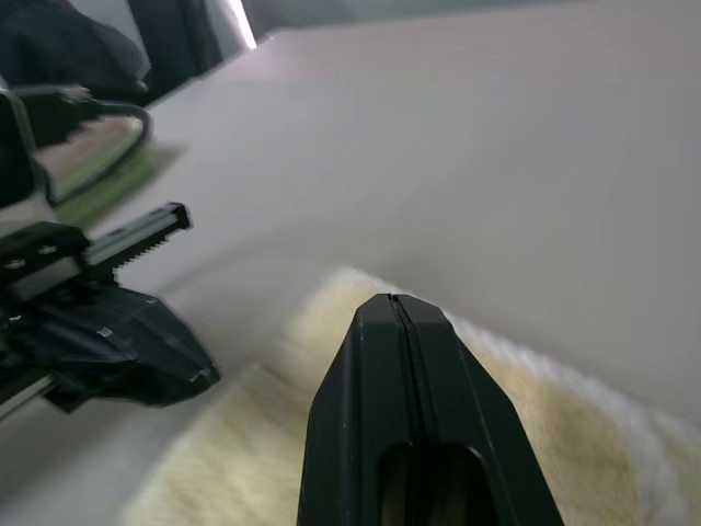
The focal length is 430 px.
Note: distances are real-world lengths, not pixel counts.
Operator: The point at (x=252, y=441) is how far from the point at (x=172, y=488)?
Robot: 1.5 in
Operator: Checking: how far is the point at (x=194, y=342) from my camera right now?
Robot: 5.8 in
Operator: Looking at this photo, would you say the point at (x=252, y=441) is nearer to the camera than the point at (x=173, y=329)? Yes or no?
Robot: no
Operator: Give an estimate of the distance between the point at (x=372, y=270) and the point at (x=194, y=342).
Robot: 4.3 in
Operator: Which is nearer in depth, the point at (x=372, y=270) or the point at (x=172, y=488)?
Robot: the point at (x=172, y=488)
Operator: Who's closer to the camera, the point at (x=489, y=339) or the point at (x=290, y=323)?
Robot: the point at (x=489, y=339)
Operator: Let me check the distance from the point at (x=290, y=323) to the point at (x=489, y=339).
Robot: 3.7 in
